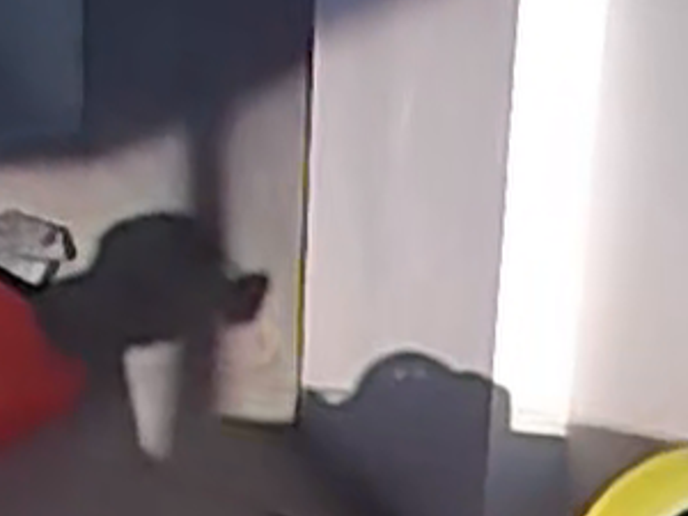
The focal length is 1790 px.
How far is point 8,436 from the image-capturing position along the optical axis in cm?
209.4

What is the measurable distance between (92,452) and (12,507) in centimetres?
11.3

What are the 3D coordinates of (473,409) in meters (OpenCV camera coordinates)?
(0.128, 0.150, 1.763)

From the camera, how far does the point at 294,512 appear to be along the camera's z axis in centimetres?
195.0

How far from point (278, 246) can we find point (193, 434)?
17.37 inches

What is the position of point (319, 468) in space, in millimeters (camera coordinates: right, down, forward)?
(-28, 245, 2062)

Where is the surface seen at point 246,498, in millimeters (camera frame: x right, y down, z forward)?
(-109, 268, 1979)

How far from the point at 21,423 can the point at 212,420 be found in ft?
0.770

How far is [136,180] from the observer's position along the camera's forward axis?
9.484 feet

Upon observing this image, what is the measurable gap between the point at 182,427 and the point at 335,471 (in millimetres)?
229

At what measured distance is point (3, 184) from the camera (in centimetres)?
288.4

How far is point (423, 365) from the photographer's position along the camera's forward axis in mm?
1813

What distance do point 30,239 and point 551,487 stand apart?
111.6 centimetres

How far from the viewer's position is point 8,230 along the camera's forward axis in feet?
8.588

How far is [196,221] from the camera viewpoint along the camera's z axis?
2629mm

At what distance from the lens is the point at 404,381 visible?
185.5 cm

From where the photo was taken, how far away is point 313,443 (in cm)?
209.1
